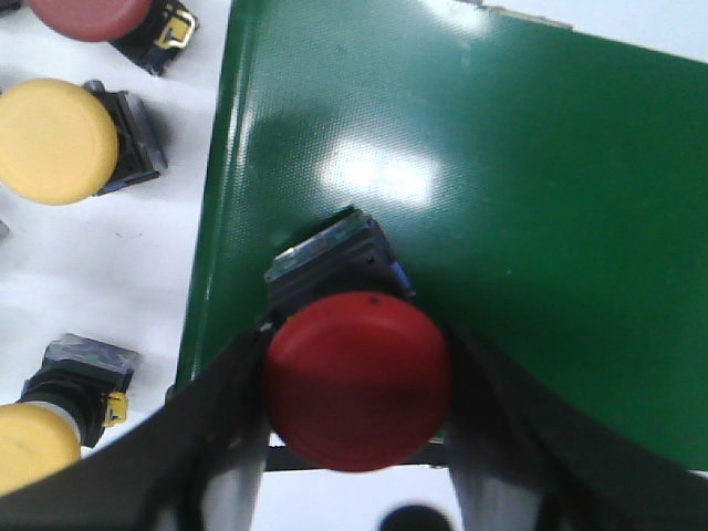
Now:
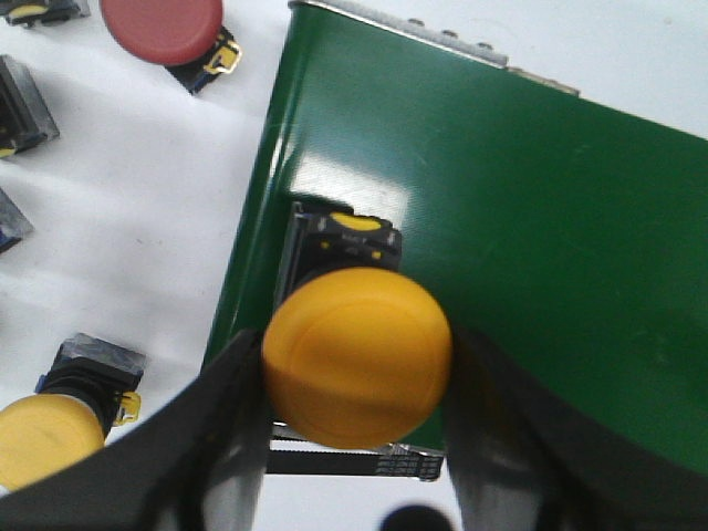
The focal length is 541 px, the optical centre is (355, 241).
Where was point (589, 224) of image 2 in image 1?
[597, 182]
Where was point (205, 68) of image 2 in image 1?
[156, 43]
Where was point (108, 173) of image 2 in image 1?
hidden
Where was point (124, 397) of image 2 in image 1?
[110, 398]
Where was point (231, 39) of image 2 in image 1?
[182, 8]
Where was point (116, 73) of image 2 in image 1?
[75, 58]
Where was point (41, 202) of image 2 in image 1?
[14, 202]
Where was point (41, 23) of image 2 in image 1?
out of view
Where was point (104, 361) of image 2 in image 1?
[90, 362]
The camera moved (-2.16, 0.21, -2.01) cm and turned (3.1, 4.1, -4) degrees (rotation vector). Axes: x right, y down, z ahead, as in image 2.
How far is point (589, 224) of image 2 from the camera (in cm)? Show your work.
In image 1: (597, 182)
Lens distortion: small
Without the rotation = (597, 182) rotated by (-3.1, -4.1, 4) degrees = (554, 228)
Shift in x = 554 - 589 = -35 px
Pixels from centre = 554 - 355 = 199 px
Depth = (focal length × move right - pixels from centre × move ahead) / shift = (541 × (-2.16) - 199 × (-2.01)) / (-35) = (-1168.56 - (-399.99)) / (-35) = -768.57 / (-35) = 22.0 cm
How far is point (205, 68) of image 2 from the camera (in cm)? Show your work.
In image 1: (156, 43)
Lens distortion: small
Without the rotation = (156, 43) rotated by (-3.1, -4.1, 4) degrees = (129, 56)
Shift in x = 129 - 205 = -76 px
Pixels from centre = 129 - 355 = -226 px
Depth = (focal length × move right - pixels from centre × move ahead) / shift = (541 × (-2.16) - (-226) × (-2.01)) / (-76) = (-1168.56 - 454.26) / (-76) = -1622.82 / (-76) = 21.4 cm
